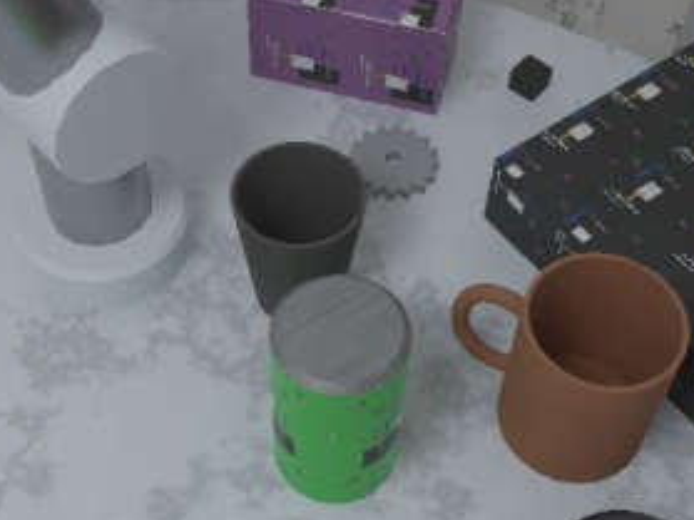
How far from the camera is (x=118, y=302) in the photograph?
0.699 metres

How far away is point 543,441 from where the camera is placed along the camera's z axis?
628mm

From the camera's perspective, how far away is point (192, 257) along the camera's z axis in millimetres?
730

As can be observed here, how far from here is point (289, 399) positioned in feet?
1.852

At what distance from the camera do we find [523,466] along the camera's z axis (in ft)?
2.152

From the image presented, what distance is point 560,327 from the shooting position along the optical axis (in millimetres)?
669
